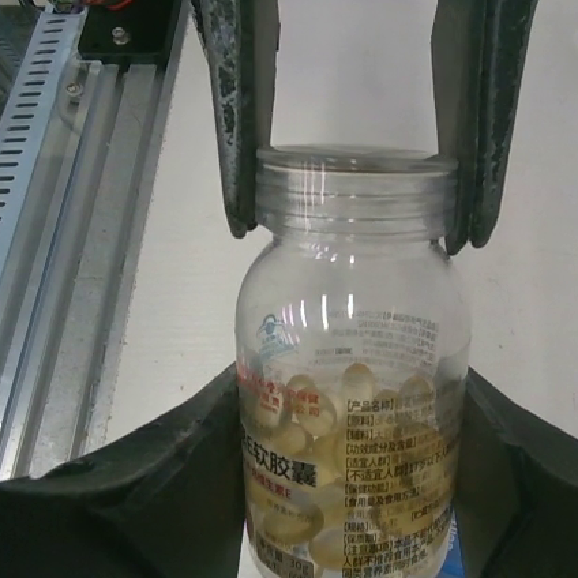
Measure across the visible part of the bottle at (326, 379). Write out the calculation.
Physical size ≈ 4.7 cm
Endpoints: (239, 379), (464, 379)
Size in the image = 464 − 239 = 225 px
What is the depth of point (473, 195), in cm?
10.2
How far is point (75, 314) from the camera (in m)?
0.330
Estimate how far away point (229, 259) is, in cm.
33.9
